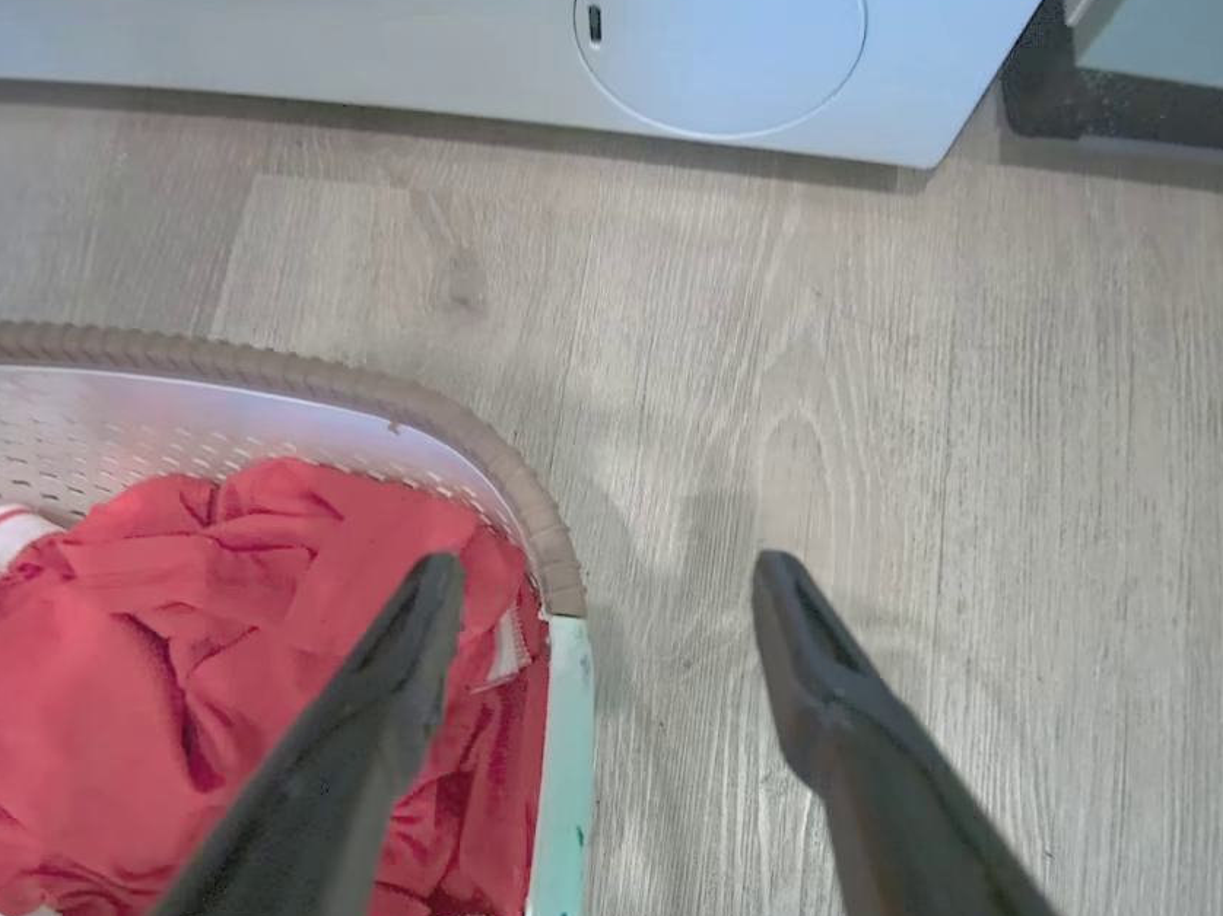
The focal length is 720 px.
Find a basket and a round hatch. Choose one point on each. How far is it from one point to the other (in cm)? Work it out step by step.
Basket: at (102, 343), depth ≈ 21.0 cm
Round hatch: at (721, 26), depth ≈ 26.4 cm
Difference in the image plane ≈ 22.9 cm
Depth difference = 26.4 − 21.0 = 5.4 cm
Distance = √(difference in the image plane² + depth difference²) = √(22.9² + 5.4²) = 23.5 cm
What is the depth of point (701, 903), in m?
0.293
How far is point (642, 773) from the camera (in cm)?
30.6
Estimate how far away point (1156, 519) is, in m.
0.321
